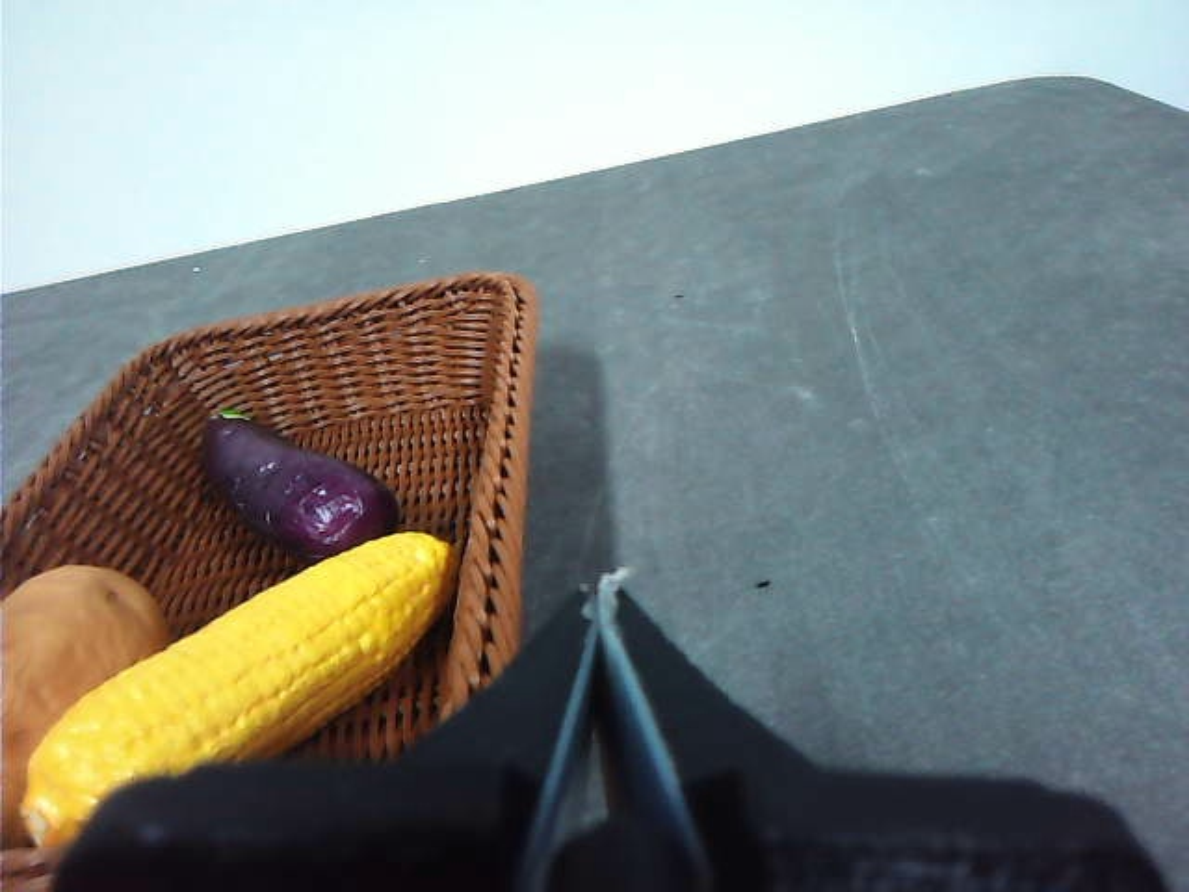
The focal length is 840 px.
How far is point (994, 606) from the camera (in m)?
0.265
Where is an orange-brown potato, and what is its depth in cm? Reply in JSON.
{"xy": [56, 642], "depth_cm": 22.5}
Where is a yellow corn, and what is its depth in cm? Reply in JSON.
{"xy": [233, 679], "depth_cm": 21.3}
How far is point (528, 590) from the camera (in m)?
0.310
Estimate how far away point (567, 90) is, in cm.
68.2
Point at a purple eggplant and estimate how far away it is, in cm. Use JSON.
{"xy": [300, 491], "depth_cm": 28.7}
